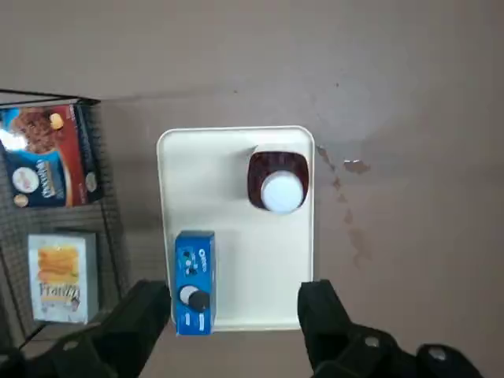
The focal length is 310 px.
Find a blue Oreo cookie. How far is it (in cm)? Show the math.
Position in the image: (193, 281)
Edge pixels: (193, 231), (193, 335)
Apparent size = 335 − 231 = 104 px
Physical size ≈ 18.1 cm
Distance from the camera = focal length × physical size / apparent size = 310 × 18.1 / 104 = 54.0 cm
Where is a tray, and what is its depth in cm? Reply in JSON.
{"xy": [236, 172], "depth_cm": 53.6}
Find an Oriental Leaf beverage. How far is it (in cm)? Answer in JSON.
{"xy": [276, 181], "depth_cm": 28.7}
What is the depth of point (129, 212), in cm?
55.0
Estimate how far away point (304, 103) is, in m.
0.51
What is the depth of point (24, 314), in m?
0.58
